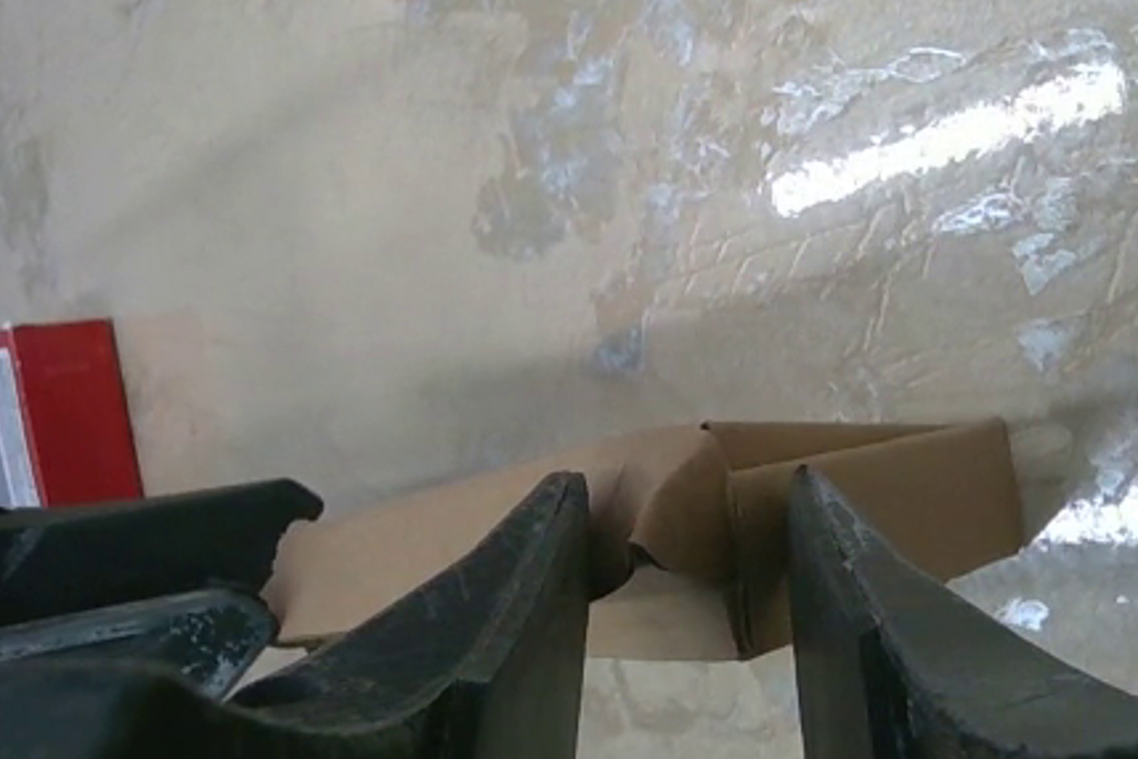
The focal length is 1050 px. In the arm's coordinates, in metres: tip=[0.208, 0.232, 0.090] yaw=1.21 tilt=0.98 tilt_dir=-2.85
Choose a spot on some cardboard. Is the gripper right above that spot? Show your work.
Cardboard: pixel (688, 497)
Spot straight below the gripper: (690, 499)
Offset right in the image ≈ 0.005 m
Offset up in the image ≈ 0.003 m
Image right, in the arm's axes = (cos(yaw), sin(yaw)) = (cos(1.21), sin(1.21)) = (0.353, 0.936)
Image up, in the arm's axes = (-sin(yaw), cos(yaw)) = (-0.936, 0.353)
Move = offset right × image right + offset up × image up = 0.005 × (0.353, 0.936) + 0.003 × (-0.936, 0.353) = (-0.001, 0.006) m
New position = tip + move = (0.208, 0.232) + (-0.001, 0.006) = (0.207, 0.238) m
Length of the move = √((-0.001)² + 0.006²) = 0.006 m
Lined up (within 0.02 m)? 0.006 < 0.02, so yes
